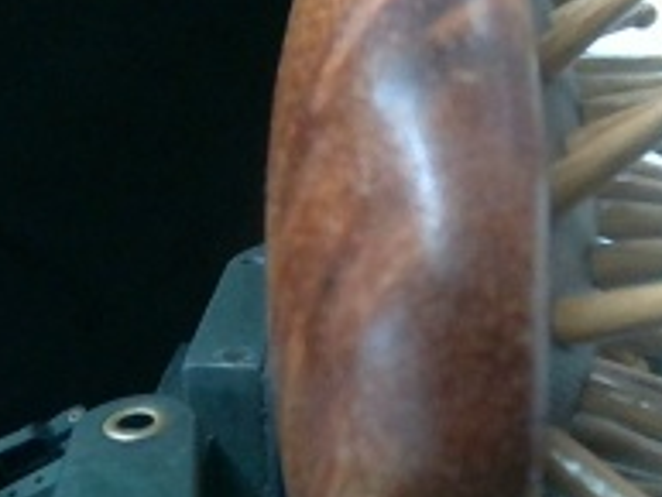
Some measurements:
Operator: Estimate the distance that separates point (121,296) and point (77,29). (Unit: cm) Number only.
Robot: 41.5
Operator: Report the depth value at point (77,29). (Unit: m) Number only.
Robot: 1.076
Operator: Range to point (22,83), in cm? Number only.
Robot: 106.4
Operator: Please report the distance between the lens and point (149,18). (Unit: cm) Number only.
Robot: 112.1
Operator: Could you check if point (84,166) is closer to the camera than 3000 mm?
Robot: yes
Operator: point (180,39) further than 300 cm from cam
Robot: no
